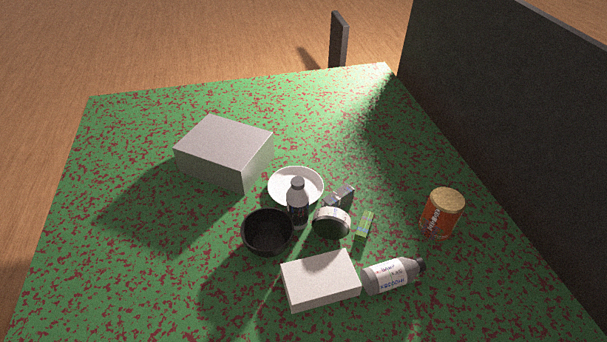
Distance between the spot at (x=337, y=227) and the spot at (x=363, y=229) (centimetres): 7.3 cm
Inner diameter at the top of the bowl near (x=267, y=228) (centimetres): 11.0 cm
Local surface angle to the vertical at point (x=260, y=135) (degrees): 90 deg
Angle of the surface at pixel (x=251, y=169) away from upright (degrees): 0 deg
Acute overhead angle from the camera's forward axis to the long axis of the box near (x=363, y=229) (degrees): 22 deg
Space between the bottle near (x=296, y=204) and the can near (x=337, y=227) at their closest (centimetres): 1.4 cm
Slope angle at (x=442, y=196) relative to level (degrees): 0 deg
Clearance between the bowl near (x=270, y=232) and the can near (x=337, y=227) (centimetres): 4.1 cm
